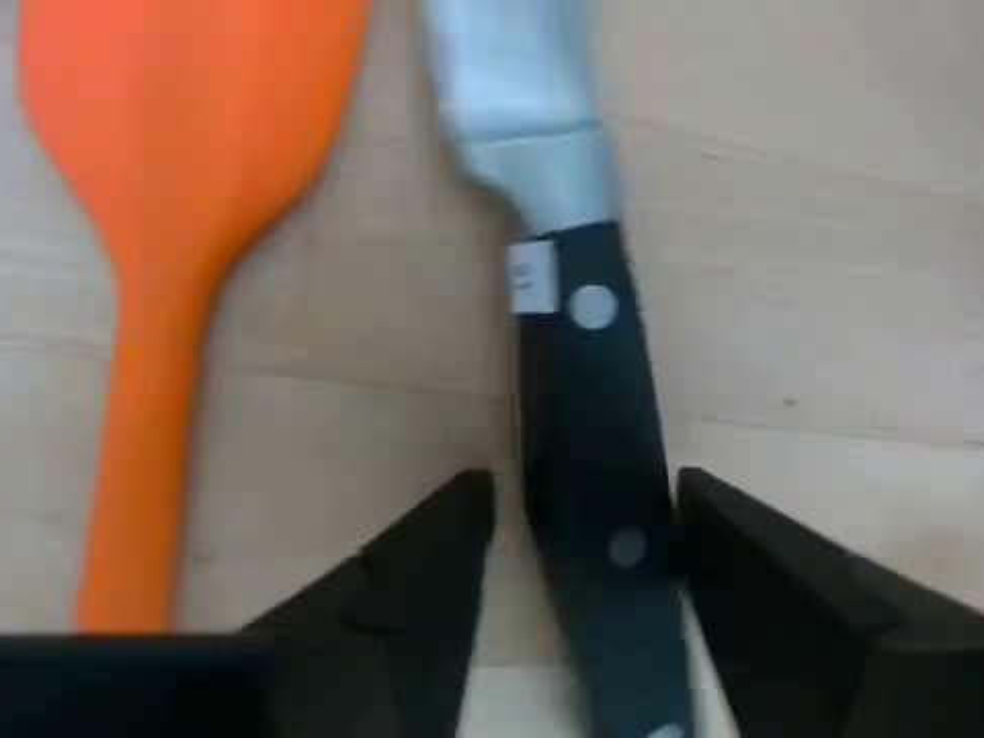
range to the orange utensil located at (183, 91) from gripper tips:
7.8 cm
